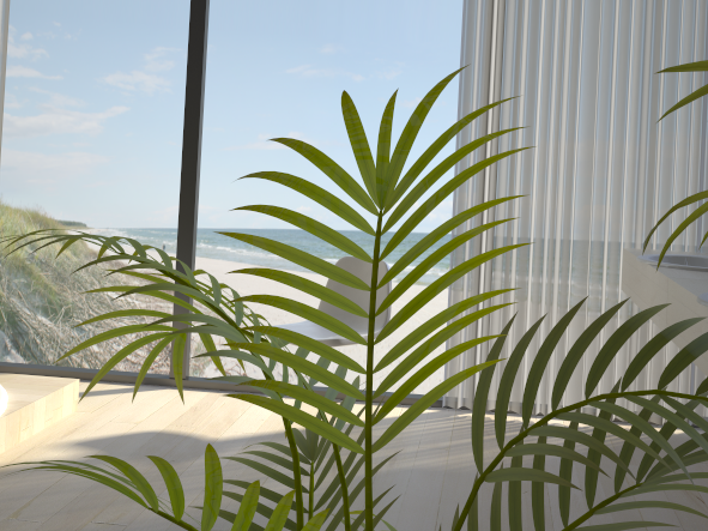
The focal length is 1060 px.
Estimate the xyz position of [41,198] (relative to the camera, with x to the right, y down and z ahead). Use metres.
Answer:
(-4.19, -0.91, 14.29)

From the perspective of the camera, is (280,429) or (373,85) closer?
(280,429)

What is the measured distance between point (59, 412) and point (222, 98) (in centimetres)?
1098

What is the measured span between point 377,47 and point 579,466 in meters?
11.6

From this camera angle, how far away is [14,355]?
47.2 feet

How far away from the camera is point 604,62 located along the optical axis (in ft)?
14.8

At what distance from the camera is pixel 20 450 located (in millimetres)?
3884

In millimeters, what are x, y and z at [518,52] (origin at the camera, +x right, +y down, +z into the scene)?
(717, -928, 4546)

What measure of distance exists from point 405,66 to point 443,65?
547 millimetres

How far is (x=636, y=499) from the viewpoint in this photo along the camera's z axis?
366 cm

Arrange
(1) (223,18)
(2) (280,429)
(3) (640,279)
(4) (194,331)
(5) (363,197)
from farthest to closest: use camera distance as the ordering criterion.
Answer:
(1) (223,18) > (2) (280,429) > (3) (640,279) > (4) (194,331) > (5) (363,197)

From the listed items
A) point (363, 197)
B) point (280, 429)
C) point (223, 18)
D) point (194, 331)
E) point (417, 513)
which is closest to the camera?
point (363, 197)

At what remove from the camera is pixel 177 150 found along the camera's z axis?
14835 millimetres

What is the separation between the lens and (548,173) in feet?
15.0

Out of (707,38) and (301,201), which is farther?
(301,201)

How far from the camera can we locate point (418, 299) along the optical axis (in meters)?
0.97

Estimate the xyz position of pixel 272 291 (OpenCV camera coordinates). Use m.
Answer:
(-1.15, 0.36, 15.25)

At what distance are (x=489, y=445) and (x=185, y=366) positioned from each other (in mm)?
1518

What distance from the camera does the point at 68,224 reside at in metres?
14.5

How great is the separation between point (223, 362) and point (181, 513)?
47.5ft

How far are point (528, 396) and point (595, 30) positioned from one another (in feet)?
12.2

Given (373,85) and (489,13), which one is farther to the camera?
(373,85)

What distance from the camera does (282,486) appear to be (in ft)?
11.9
